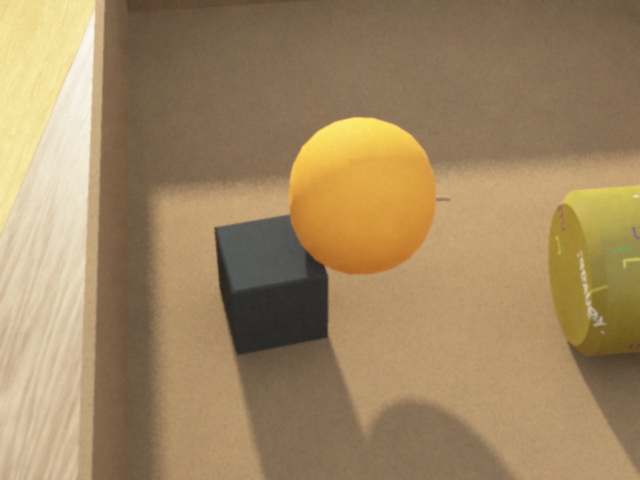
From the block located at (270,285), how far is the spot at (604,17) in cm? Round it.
40 cm
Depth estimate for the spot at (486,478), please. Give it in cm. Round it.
58 cm
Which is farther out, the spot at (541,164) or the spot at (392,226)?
the spot at (541,164)
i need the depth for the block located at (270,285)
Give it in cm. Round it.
61 cm
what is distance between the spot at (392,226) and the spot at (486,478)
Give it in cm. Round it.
13 cm
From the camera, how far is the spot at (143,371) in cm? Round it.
63 cm
